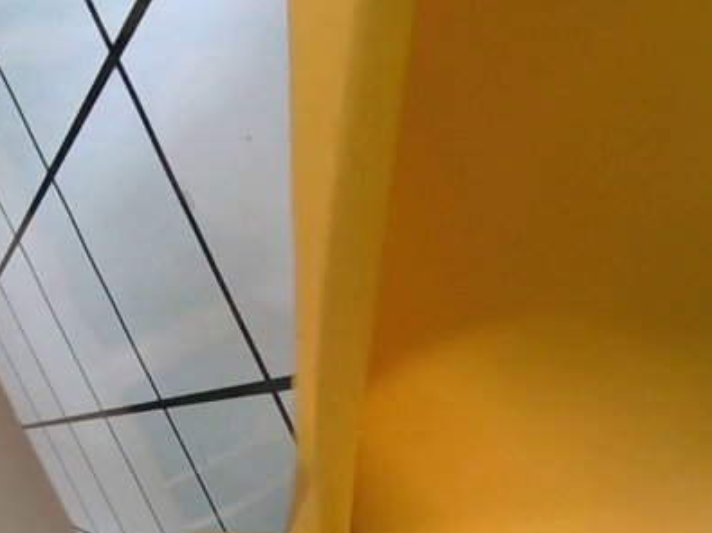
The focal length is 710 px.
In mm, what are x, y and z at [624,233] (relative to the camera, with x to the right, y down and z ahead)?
(35, -4, 94)

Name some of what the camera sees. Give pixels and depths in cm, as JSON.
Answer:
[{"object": "paper", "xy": [613, 243], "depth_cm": 9.5}]

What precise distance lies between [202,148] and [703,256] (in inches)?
4.84

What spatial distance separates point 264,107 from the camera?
0.151m

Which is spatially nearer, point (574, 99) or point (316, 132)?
point (574, 99)

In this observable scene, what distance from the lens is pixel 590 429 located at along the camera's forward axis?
108mm

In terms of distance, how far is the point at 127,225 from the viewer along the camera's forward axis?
23.5 cm

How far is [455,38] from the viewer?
0.329 feet

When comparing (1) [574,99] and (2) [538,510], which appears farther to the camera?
(2) [538,510]

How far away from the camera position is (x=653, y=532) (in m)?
0.108

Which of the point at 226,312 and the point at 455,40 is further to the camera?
the point at 226,312

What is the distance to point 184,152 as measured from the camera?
184 mm

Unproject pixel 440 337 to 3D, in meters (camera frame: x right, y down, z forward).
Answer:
(0.014, 0.012, 0.118)

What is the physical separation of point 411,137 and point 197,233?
10.2cm

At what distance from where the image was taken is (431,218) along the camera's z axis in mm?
112

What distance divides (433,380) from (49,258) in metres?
0.256

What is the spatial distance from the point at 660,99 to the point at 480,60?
24mm

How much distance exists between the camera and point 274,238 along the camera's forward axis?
0.167 metres
